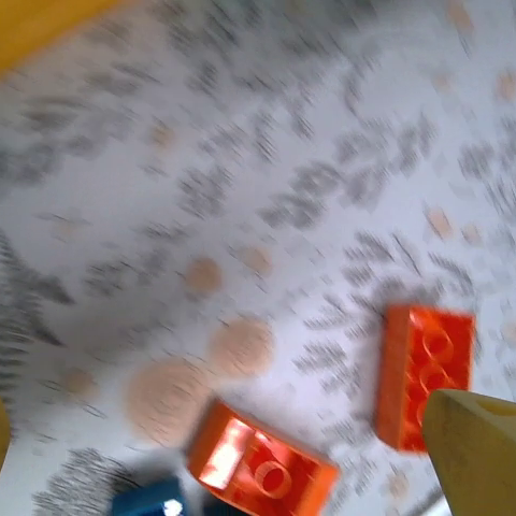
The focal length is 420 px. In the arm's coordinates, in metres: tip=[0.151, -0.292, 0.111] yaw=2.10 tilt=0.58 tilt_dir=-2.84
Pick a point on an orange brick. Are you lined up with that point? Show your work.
Orange brick: at (424, 371)
Spot straight below the gripper: (181, 358)
Offset right in the picture ≈ 0.106 m
Offset up in the picture ≈ -0.007 m
Picture right, in the arm's axes = (cos(yaw), sin(yaw)) = (cos(2.10), sin(2.10)) = (-0.505, 0.863)
Picture up, in the arm's axes = (-sin(yaw), cos(yaw)) = (-0.863, -0.505)
Move = offset right × picture right + offset up × picture up = 0.106 × (-0.505, 0.863) + (-0.007) × (-0.863, -0.505) = (-0.047, 0.095) m
New position = tip + move = (0.151, -0.292) + (-0.047, 0.095) = (0.104, -0.197) m
Length of the move = √((-0.047)² + 0.095²) = 0.106 m
Lined up (within 0.02 m)? 0.106 ≥ 0.02, so no
